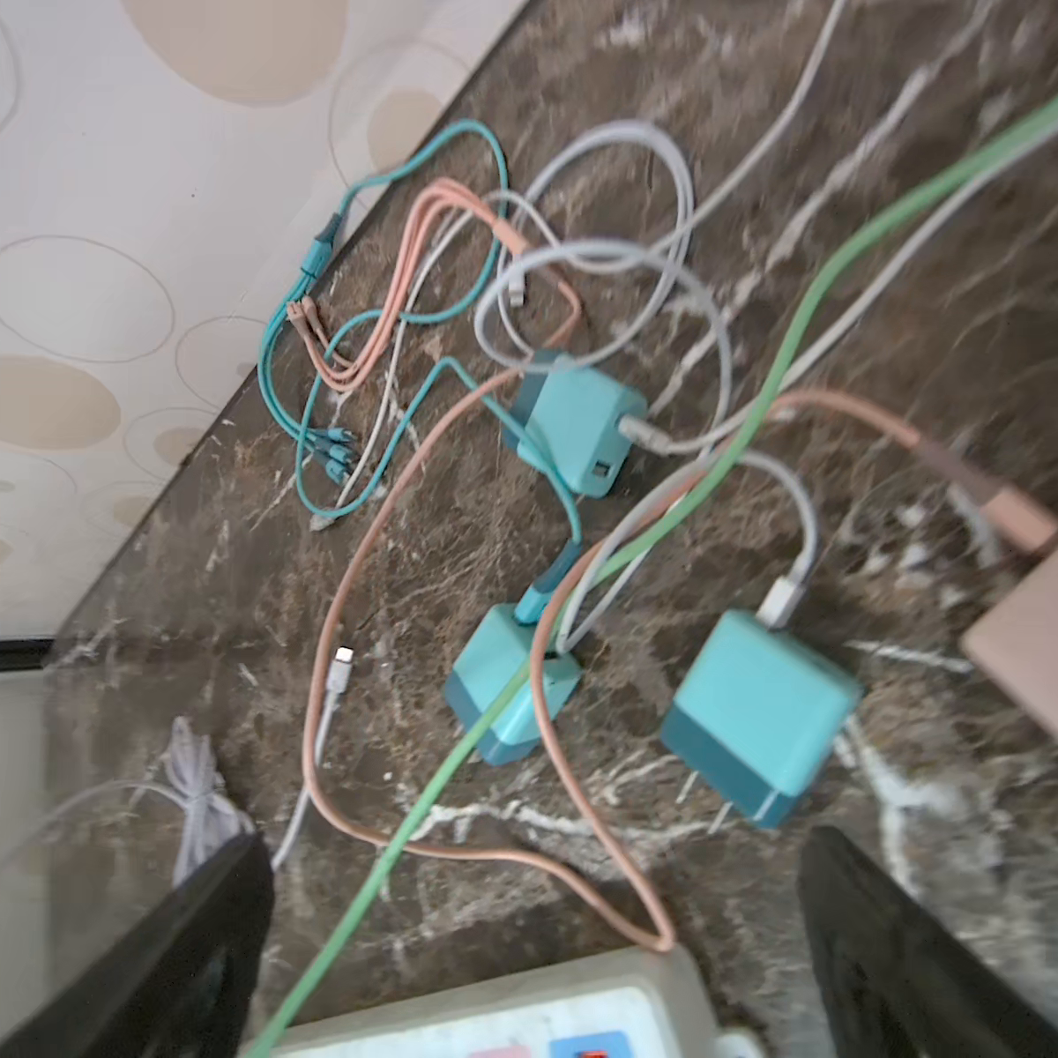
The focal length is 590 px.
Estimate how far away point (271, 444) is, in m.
0.411
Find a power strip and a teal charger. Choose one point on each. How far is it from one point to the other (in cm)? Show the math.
Power strip: pixel (622, 1004), depth ≈ 18.0 cm
Teal charger: pixel (763, 703), depth ≈ 16.7 cm
Gap across the image ≈ 9.7 cm
Depth gap = 18.0 - 16.7 = 1.3 cm
Distance = sqrt(gap across the image^2 + depth gap^2) = sqrt(9.7^2 + 1.3^2) = 9.8 cm
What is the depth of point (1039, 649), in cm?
13.1
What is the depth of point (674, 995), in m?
0.178
